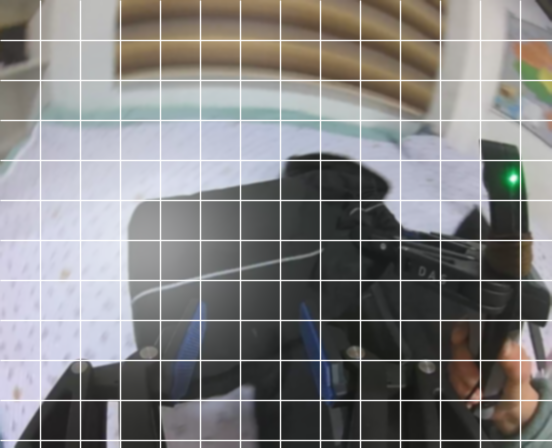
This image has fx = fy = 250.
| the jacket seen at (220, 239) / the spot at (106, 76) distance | 942mm |
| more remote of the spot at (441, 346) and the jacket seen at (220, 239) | the spot at (441, 346) |
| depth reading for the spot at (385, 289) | 299mm |
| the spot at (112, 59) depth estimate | 608mm |
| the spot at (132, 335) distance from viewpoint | 238mm |
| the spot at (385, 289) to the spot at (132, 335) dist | 331mm |
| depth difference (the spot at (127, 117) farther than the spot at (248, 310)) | 514mm |
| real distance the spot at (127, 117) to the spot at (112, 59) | 275mm |
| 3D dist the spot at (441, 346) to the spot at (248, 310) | 275mm |
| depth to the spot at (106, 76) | 641mm |
